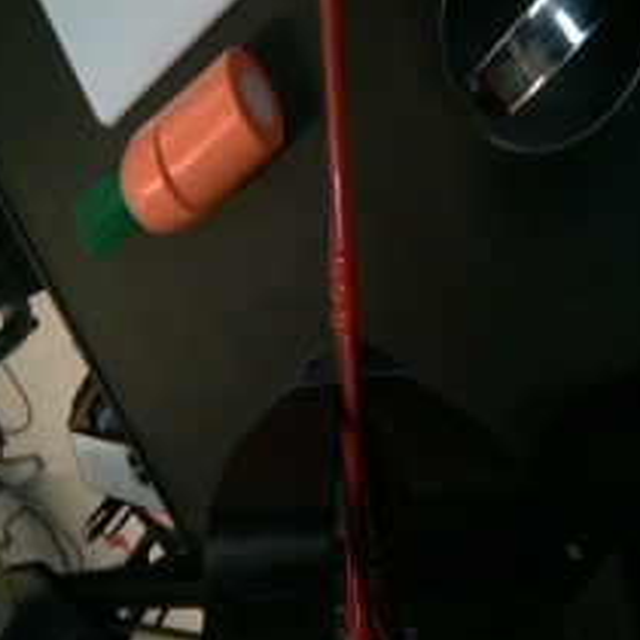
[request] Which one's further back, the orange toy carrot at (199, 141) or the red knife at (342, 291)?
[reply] the orange toy carrot
